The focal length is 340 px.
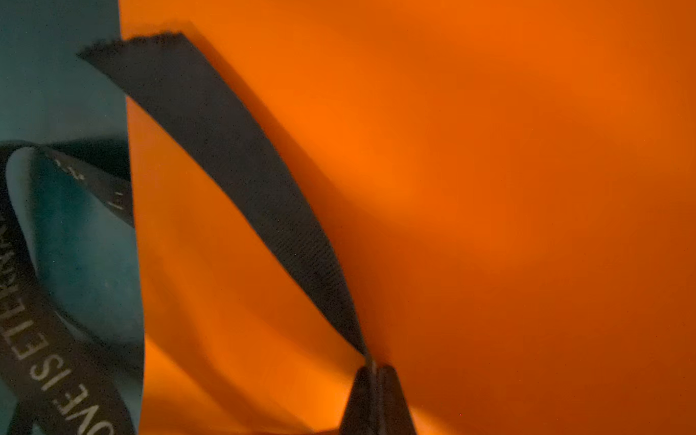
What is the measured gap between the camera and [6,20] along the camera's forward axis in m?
0.140

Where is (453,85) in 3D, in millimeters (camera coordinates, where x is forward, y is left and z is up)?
(83, -26, 31)

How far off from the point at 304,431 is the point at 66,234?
12.8cm

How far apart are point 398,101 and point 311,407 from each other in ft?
0.339

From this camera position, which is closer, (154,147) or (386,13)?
(386,13)

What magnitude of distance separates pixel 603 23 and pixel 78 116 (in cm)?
17.9

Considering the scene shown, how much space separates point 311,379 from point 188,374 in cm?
4.7

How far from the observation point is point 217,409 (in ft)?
0.445

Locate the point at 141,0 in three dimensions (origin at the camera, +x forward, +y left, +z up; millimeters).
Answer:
(95, 58, 57)

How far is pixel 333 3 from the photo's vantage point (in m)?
0.085

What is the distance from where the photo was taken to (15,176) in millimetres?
155

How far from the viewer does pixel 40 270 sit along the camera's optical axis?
0.541ft

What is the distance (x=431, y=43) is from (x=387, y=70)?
12mm

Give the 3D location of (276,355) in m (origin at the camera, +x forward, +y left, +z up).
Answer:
(0.127, 0.025, -0.045)

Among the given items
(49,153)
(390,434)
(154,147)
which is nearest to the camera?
(390,434)

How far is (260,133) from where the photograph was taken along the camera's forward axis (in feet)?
0.311

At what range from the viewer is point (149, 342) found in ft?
0.441

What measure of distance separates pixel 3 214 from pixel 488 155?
0.606 ft

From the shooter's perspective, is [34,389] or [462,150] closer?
[462,150]

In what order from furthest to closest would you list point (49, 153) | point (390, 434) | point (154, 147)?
point (49, 153) → point (154, 147) → point (390, 434)

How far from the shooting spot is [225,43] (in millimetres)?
93

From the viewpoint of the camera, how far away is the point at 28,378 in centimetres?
14.7

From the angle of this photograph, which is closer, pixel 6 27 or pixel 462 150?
pixel 462 150
